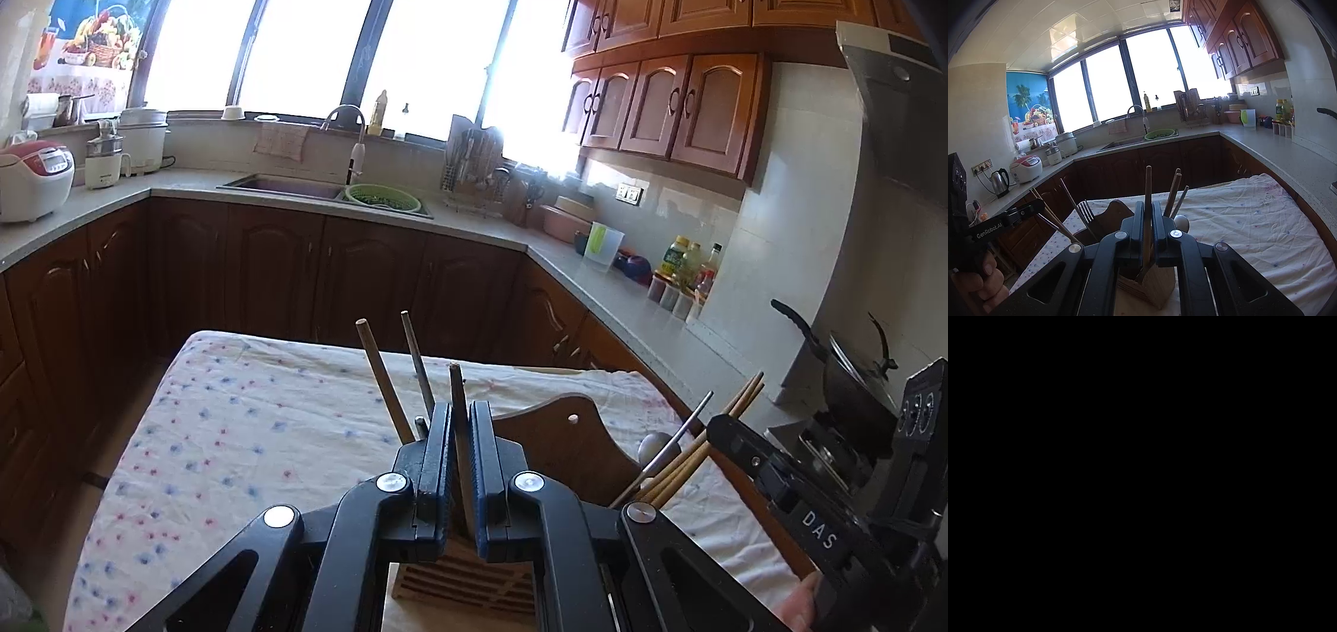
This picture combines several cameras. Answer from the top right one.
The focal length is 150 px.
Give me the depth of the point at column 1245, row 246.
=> Approx. 9.2 inches.
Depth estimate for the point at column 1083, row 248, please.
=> Approx. 2.6 inches.
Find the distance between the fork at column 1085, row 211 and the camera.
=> Approx. 9.2 inches.
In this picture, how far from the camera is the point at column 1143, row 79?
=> Approx. 67.8 inches.
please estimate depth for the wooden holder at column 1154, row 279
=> Approx. 5.6 inches.
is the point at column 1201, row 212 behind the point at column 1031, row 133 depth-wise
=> No.
